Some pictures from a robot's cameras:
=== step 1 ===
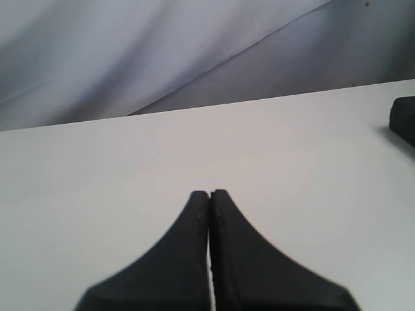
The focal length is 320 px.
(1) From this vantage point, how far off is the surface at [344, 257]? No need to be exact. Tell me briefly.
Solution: Roughly 34 centimeters.
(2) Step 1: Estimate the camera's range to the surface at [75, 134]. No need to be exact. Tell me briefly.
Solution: Somewhere near 63 centimeters.
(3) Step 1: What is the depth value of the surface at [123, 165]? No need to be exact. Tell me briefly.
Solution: About 52 centimeters.
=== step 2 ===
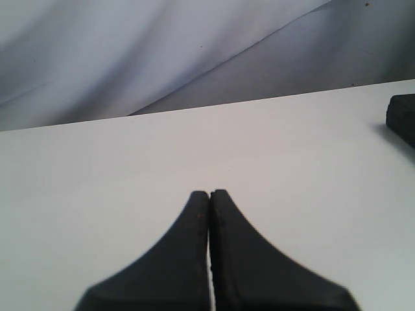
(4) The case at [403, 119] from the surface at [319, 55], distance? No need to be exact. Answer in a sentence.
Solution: That's roughly 56 centimeters.
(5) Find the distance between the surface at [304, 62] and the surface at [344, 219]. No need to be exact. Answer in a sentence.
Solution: It's about 74 centimeters.
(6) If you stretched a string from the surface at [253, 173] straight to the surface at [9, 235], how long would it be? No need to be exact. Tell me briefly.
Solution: Around 33 centimeters, point to point.
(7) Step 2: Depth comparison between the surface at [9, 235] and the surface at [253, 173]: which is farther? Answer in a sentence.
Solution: The surface at [253, 173], it's more distant.
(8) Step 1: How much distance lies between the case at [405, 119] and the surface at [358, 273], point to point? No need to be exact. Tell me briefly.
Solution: approx 29 centimeters
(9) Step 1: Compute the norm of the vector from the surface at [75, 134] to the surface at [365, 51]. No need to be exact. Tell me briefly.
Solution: roughly 91 centimeters
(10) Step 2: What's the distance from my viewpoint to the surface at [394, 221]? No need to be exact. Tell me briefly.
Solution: 37 centimeters from the camera.
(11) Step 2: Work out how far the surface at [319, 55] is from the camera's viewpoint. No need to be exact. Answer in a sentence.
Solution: It's roughly 102 centimeters from the lens.
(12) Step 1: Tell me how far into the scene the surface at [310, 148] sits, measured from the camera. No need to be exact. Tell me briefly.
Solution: Somewhere near 52 centimeters.
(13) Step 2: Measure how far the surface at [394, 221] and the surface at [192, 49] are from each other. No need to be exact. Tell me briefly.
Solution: Approximately 71 centimeters.
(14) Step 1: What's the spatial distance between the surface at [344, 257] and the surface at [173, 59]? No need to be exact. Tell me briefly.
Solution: approx 73 centimeters
